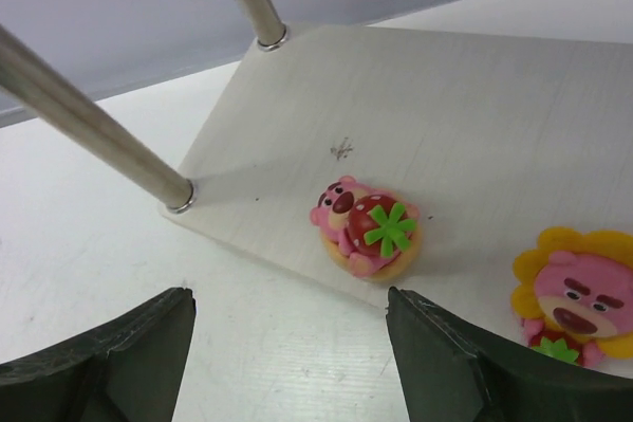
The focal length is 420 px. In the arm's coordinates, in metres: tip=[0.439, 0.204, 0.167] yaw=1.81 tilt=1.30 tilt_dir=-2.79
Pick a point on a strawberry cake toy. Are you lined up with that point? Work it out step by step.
Strawberry cake toy: pixel (371, 231)
Where the gripper would land if lowered straight down: (377, 344)
Error right in the picture ≈ 0.024 m
Error up in the picture ≈ 0.034 m
Picture right, in the arm's axes = (cos(yaw), sin(yaw)) = (cos(1.81), sin(1.81)) = (-0.237, 0.972)
Picture up, in the arm's axes = (-sin(yaw), cos(yaw)) = (-0.972, -0.237)
Move = error right × picture right + error up × picture up = 0.024 × (-0.237, 0.972) + 0.034 × (-0.972, -0.237) = (-0.039, 0.015) m
Target = tip + move = (0.439, 0.204) + (-0.039, 0.015) = (0.400, 0.219) m
Length of the move = √((-0.039)² + 0.015²) = 0.042 m
Lined up (within 0.02 m)? 0.042 ≥ 0.02, so no
